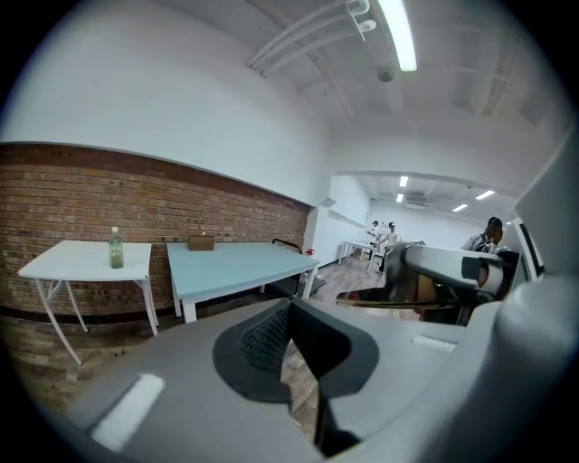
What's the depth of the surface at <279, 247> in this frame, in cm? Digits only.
161
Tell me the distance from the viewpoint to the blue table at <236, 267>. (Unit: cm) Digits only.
81
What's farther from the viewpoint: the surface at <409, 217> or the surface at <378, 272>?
surface at <409, 217>
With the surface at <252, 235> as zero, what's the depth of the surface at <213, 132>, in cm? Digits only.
-69
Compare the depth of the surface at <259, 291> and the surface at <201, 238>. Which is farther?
surface at <259, 291>
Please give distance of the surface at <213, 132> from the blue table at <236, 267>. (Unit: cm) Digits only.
109
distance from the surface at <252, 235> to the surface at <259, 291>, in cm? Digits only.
80
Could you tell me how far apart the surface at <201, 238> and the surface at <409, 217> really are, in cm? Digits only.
726
